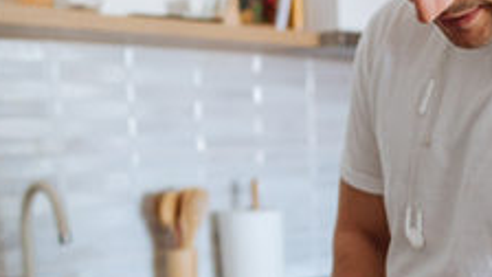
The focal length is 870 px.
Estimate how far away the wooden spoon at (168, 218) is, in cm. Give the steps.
Edges: (173, 190), (172, 246)
Real size parallel to the image plane ≈ 14.2 cm
Size in pixels = √((173 − 172)² + (246 − 190)²) = 56 px
Distance from the camera = focal length × real size ÷ size in pixels = 870 × 14.2 ÷ 56 = 220.6 cm
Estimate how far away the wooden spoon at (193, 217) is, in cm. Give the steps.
Edges: (195, 187), (189, 247)
Real size parallel to the image plane ≈ 15.1 cm
Size in pixels = √((195 − 189)² + (247 − 187)²) = 60 px
Distance from the camera = focal length × real size ÷ size in pixels = 870 × 15.1 ÷ 60 = 218.9 cm
